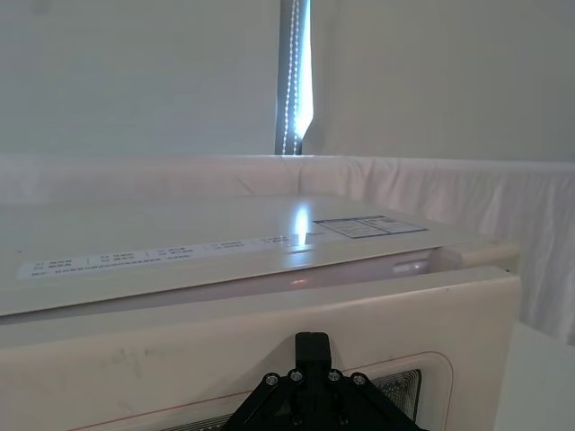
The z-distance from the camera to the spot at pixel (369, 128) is 0.861 meters.
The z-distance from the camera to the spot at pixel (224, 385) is 0.167 meters.
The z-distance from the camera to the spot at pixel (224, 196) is 0.499 meters.
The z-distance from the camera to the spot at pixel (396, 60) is 0.841 meters.
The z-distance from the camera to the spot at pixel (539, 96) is 1.022 meters.
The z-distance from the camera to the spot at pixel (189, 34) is 0.665 meters.
